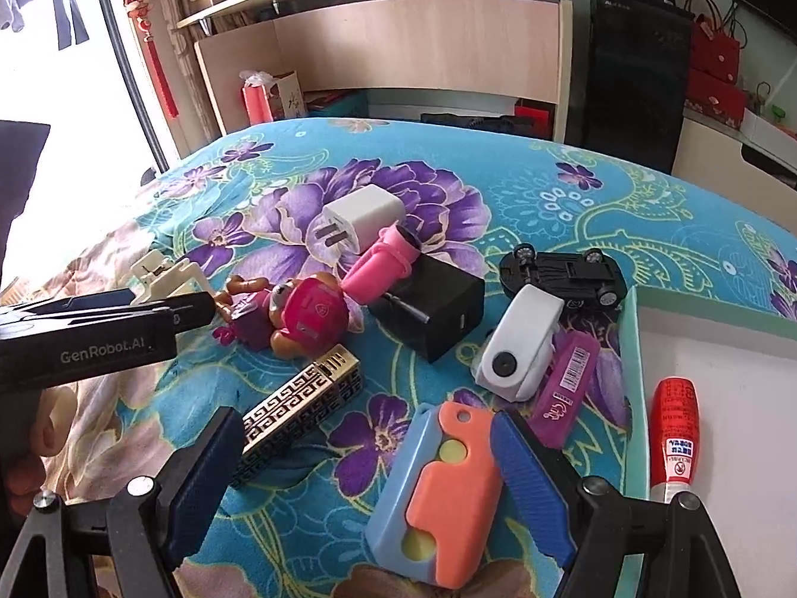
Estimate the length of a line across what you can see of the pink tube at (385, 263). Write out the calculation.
Physical size: about 3.9 cm
Edge pixels: (356, 301), (407, 237)
Size in pixels = sqrt((407 - 356)^2 + (301 - 237)^2) = 82 px
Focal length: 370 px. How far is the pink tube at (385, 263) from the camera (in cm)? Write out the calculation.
Depth = focal length * physical size / size in pixels = 370 * 3.9 / 82 = 17.6 cm
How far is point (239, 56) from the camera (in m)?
1.155
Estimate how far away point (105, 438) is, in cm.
16.4
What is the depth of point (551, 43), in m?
0.873
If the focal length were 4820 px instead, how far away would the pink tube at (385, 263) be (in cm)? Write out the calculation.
Depth = focal length * physical size / size in pixels = 4820 * 3.9 / 82 = 229.2 cm
